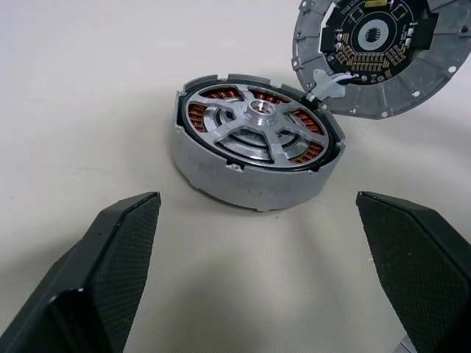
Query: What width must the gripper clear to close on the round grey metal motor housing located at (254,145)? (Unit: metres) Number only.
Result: 0.085
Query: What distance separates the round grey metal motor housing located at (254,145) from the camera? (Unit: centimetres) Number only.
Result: 14.6
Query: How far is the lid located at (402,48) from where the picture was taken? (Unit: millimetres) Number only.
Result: 141
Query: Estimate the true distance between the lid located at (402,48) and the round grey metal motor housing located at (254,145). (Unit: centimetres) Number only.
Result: 8.7
